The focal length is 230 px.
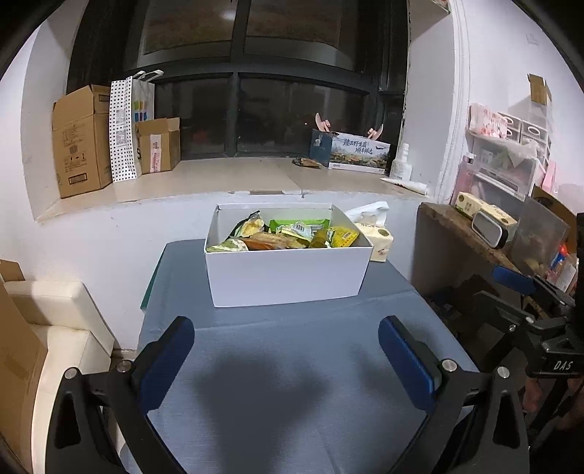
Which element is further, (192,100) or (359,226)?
(192,100)

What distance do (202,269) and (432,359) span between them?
0.478 meters

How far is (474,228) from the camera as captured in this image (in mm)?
542

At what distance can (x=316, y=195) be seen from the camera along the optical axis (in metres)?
0.610

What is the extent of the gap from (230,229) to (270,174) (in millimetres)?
300

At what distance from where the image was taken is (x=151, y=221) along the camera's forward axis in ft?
1.708

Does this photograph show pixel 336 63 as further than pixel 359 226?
Yes

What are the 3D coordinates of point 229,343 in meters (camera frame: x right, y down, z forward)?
(-0.092, 0.145, 0.327)

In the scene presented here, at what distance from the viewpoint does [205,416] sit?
21.9 centimetres

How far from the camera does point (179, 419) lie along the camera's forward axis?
8.15 inches

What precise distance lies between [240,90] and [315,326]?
1.031m

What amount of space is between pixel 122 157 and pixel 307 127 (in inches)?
33.95

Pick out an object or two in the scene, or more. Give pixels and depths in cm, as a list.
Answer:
- grey counter (292, 383): 28.0 cm
- snacks (288, 235): 47.5 cm
- white box (287, 272): 37.3 cm

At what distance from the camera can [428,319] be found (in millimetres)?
393

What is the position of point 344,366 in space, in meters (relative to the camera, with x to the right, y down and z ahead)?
(0.088, 0.176, 0.307)

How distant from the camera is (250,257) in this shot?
0.343 m

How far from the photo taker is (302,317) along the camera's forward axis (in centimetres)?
38.9

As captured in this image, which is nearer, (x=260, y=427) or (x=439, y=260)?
(x=260, y=427)
